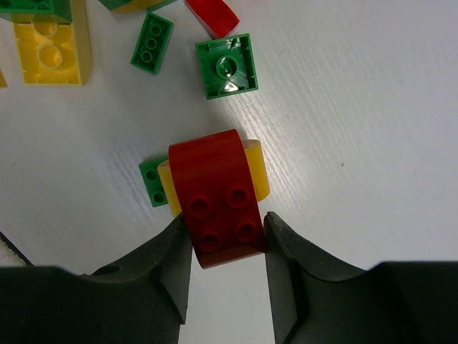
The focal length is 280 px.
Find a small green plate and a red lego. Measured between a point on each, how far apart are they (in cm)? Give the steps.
Small green plate: at (151, 42), depth ≈ 16.8 cm
Red lego: at (218, 197), depth ≈ 12.2 cm
Gap in the image plane ≈ 9.9 cm
Depth gap = 16.8 - 12.2 = 4.6 cm
Distance = √(gap in the image plane² + depth gap²) = √(9.9² + 4.6²) = 10.9 cm
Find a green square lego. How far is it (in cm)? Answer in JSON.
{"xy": [227, 66], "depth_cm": 16.5}
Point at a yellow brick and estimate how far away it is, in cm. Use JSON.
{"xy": [54, 46], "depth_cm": 15.0}
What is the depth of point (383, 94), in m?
0.196
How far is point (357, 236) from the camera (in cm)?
22.7
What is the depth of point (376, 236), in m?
0.228
